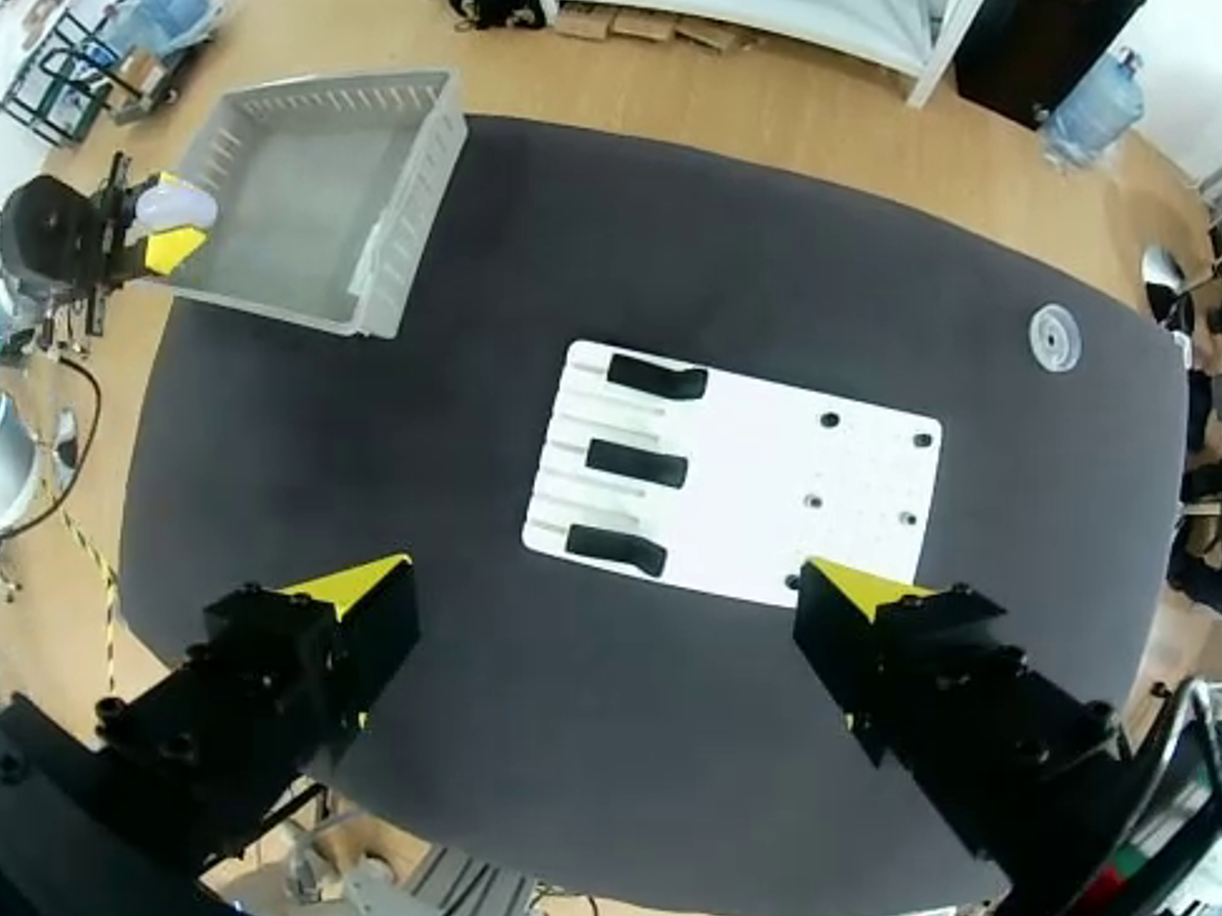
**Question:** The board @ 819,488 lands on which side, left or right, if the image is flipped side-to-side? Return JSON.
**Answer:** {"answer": "left"}

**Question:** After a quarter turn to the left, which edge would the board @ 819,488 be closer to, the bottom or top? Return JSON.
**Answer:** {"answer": "top"}

